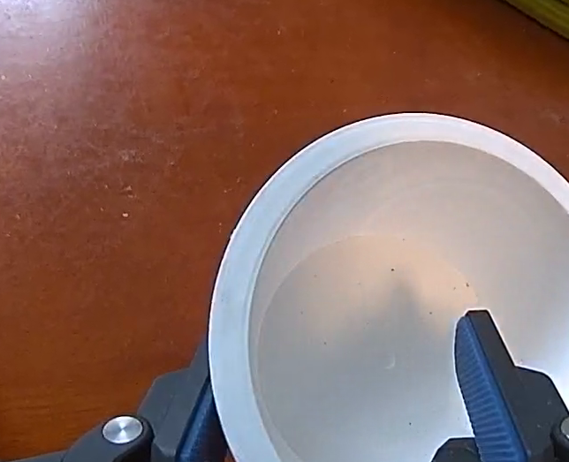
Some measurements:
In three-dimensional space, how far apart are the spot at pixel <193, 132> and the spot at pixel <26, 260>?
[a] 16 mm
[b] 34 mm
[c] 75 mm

c

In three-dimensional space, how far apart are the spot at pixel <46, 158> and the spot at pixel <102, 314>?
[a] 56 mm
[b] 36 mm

a

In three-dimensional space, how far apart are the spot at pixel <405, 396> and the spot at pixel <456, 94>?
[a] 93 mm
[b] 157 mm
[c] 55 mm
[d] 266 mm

b

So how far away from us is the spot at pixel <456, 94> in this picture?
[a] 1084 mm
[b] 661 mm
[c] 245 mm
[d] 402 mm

c

